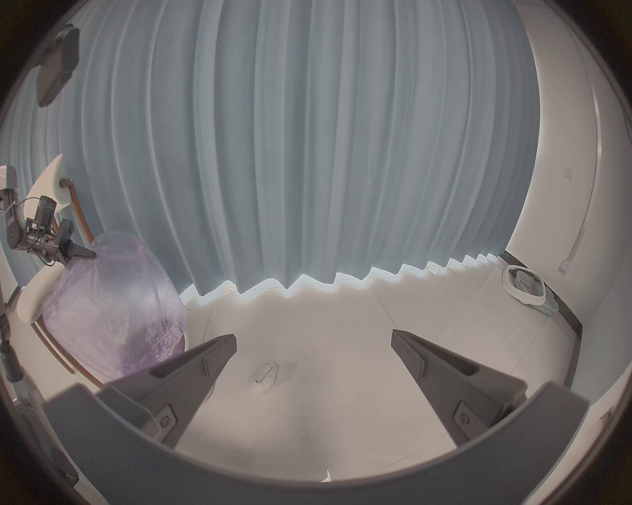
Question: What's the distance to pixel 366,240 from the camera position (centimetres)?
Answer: 73.0 centimetres or so.

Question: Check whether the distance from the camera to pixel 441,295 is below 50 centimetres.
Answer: No.

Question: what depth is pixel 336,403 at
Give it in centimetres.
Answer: I'd estimate 40.1 centimetres.

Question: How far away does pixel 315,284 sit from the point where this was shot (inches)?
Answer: Pixel 315,284 sits about 33.4 inches away.

